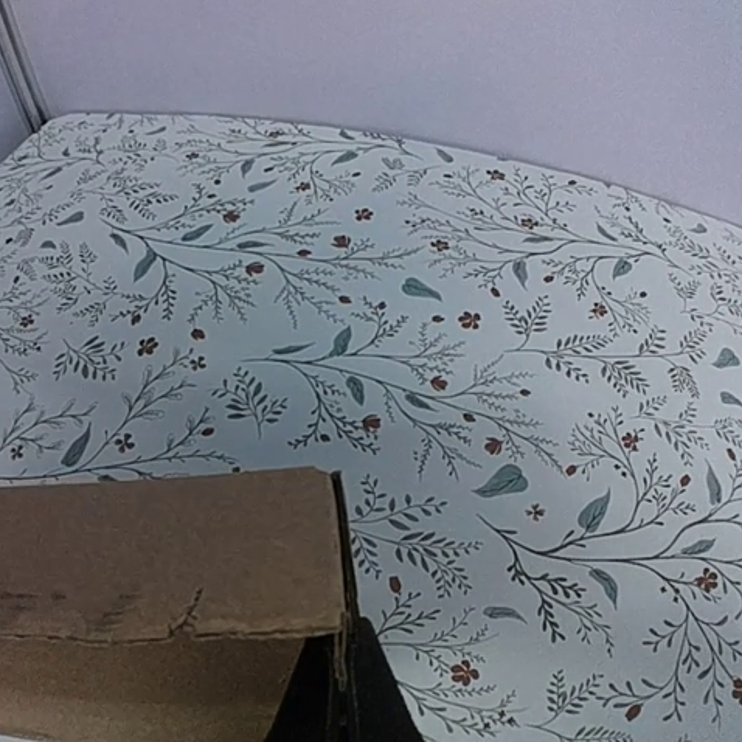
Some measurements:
Input: The sheet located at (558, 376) is how far from the camera, in m? No need to be exact. Number only.
Output: 0.34
Input: What lateral offset do the fingertips have to make up to be aligned with the sheet, in m? No need to be exact.
Output: right by 0.15
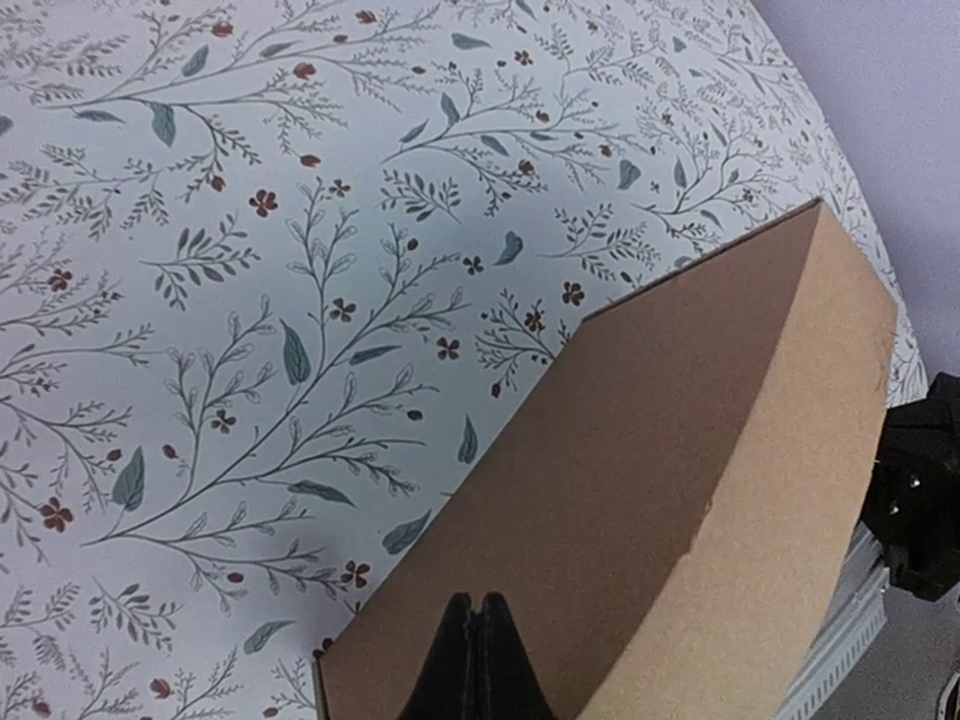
Input: The cardboard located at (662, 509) is how far from the camera, in m? No need to be exact. Number only.
Output: 0.12
Input: What lateral offset do the fingertips have to make up to be aligned with the cardboard, in m? No need to be exact.
Output: right by 0.05
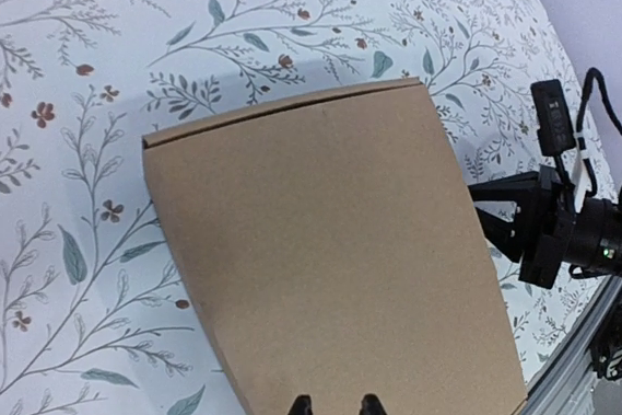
Input: The cardboard located at (319, 221) is how far from the camera, in m? No need to be exact. Number only.
Output: 0.18
Input: What lateral offset do the fingertips have to make up to be aligned with the cardboard located at (319, 221), in m? No need to be exact.
Output: left by 0.01
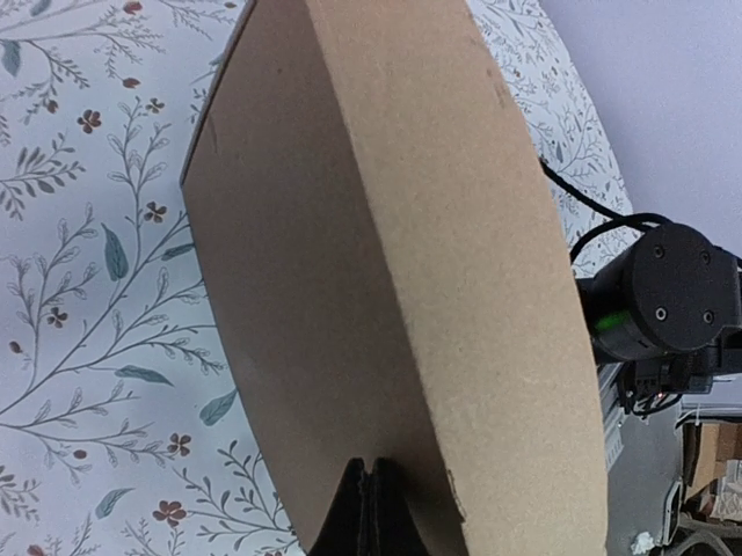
Input: The cardboard located at (379, 242) is how far from the camera, in m? No need to be exact. Number only.
Output: 0.07
